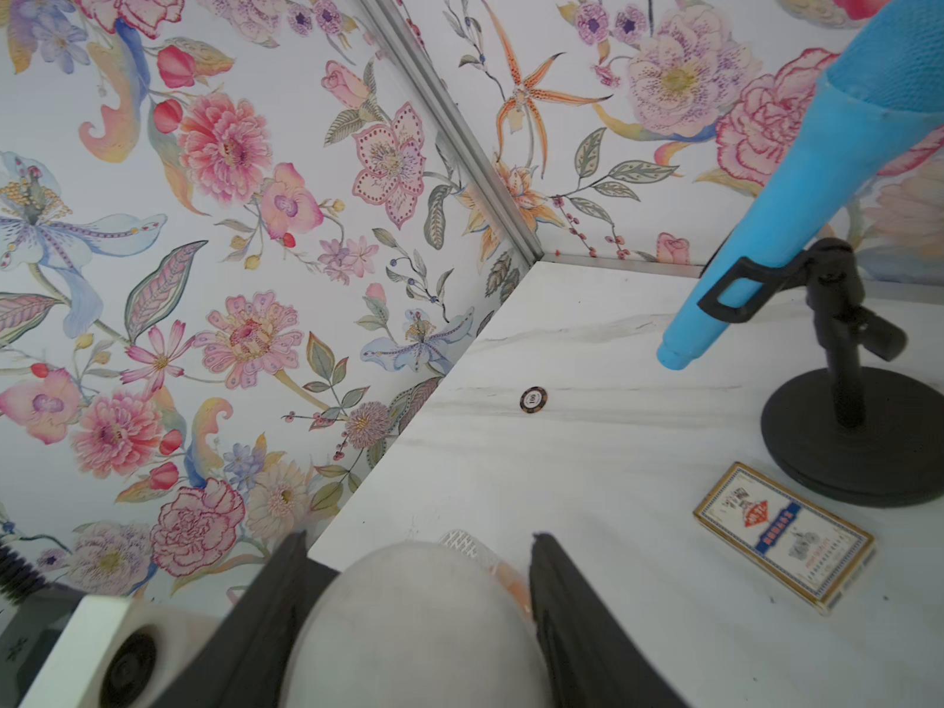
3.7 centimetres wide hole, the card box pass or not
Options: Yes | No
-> No
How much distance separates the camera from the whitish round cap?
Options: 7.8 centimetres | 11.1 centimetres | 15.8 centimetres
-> 7.8 centimetres
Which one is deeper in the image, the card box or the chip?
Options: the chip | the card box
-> the chip
